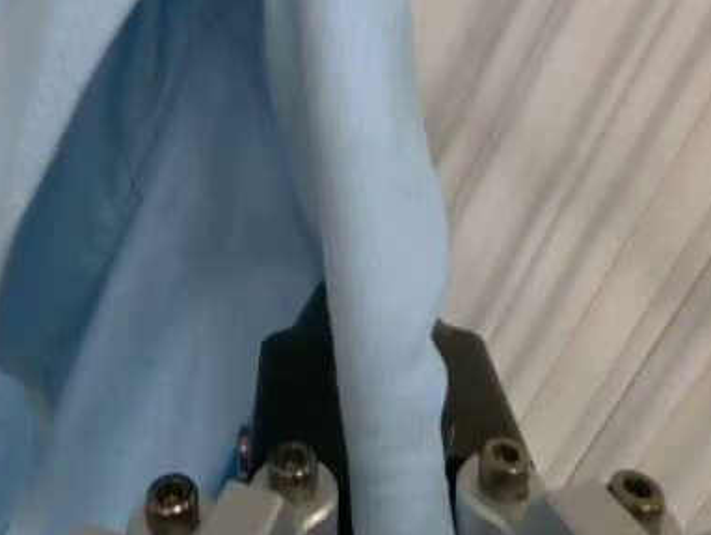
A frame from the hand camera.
Can you tell how far pixel (590, 373) is from the camera? [millimeters]
410 mm

How far away from the viewer does pixel (687, 211) sit? [millimeters]
383 mm

camera to pixel (706, 25) distance pls
[millimeters]
372 mm

How far is it from pixel (533, 332) over to pixel (626, 342)? [millimeters]
57 mm

Tell me the distance from the camera to pixel (710, 185). [millimeters]
377 mm

From the camera, how far is pixel (533, 332)? [millimeters]
425 mm

